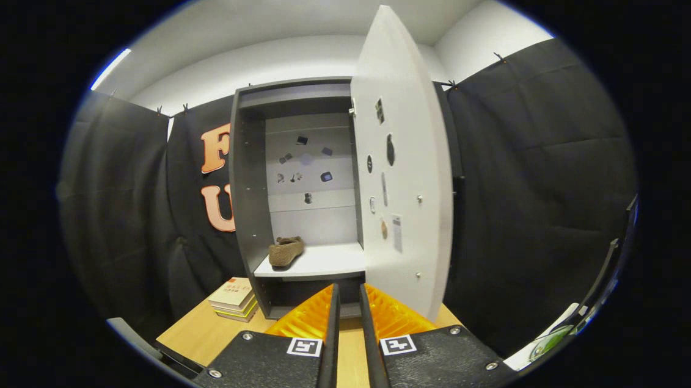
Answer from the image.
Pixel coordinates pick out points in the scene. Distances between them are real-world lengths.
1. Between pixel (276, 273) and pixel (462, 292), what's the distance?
1.098 m
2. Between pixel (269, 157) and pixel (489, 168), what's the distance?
1.038 m
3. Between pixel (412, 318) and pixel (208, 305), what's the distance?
1.022 m
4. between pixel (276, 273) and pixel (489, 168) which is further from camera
Pixel (489, 168)
